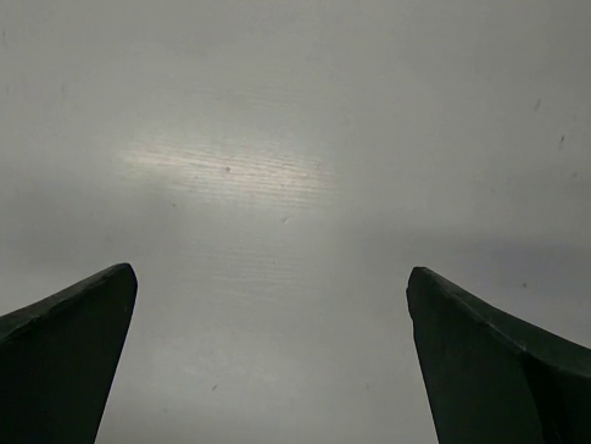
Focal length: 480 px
Prompt: Give the depth of pixel (548,223) relative to the camera. Answer in inches. No need to be exact.
Response: 16 inches

Prompt: what is distance between pixel (194,198) and pixel (480,6)
Answer in inches. No need to be exact.
Response: 12 inches

Prompt: What depth would a depth sensor at the camera report for pixel (535,311)? Answer in inches. No need to be exact.
Response: 16 inches

Prompt: Let me know whether pixel (194,198) is farther from the camera than 9 inches.
Response: yes

Prompt: camera to pixel (157,193) distance pls
Answer in inches. No need to be exact.
Response: 18 inches

